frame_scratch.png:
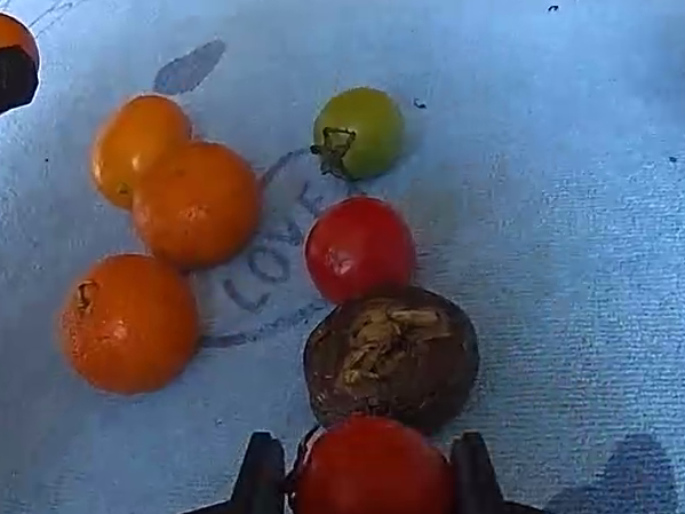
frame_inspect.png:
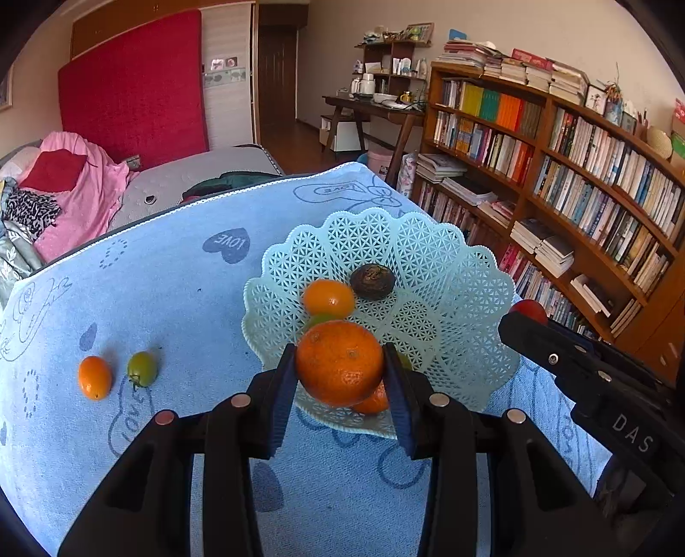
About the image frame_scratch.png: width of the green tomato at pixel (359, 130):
2.8 centimetres
